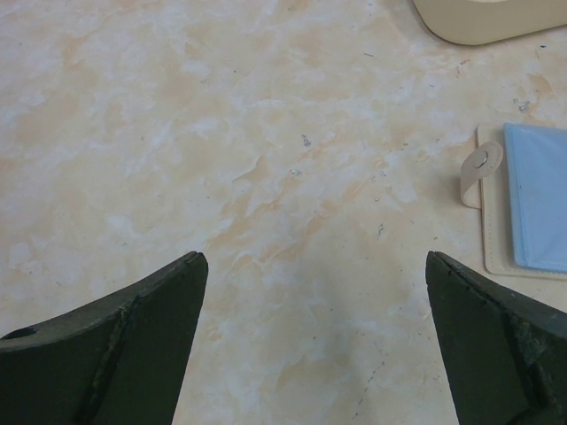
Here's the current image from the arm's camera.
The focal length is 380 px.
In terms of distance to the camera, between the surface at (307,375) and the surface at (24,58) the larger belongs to the surface at (24,58).
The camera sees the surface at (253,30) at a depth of 32 cm.
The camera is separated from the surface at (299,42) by 30 cm.
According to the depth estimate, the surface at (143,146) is 28 cm from the camera.
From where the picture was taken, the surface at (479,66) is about 27 cm away.
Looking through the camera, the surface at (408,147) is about 25 cm away.
